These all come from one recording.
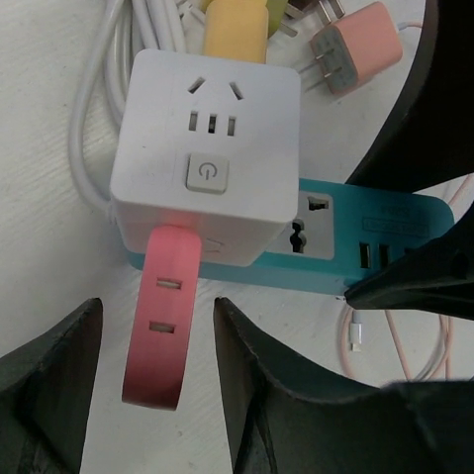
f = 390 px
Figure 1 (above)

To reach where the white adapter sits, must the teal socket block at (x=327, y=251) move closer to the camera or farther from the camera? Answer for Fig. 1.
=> Closer.
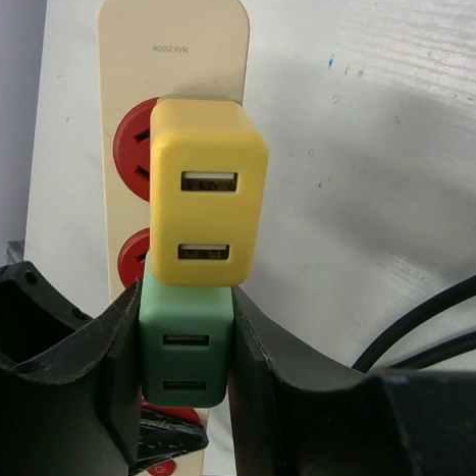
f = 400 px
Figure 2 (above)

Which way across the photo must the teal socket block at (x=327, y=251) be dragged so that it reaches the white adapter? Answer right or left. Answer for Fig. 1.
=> Left.
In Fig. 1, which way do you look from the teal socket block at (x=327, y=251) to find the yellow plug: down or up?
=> Up.
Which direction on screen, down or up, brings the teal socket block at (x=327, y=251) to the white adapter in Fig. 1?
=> Up.
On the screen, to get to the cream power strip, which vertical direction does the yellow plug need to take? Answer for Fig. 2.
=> Up.
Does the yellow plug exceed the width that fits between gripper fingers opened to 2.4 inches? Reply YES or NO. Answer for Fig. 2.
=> NO.
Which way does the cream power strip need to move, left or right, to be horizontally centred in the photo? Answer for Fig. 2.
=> Right.
